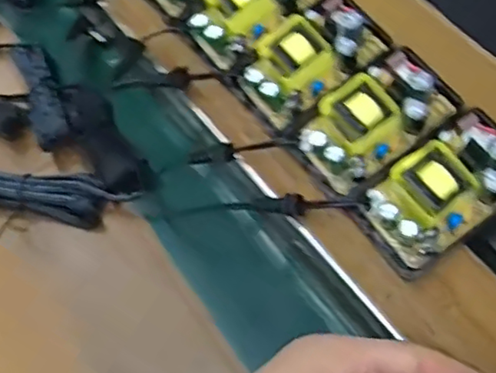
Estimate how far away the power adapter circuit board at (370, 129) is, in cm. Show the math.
Edge pixels: (309, 165), (437, 73)
True size ≈ 6.9 cm
Size in pixels = √((437 - 309)² + (165 - 73)²) = 158 px
Focal length ≈ 590 px
Distance = focal length · true size / size in pixels = 590 · 6.9 / 158 = 25.8 cm
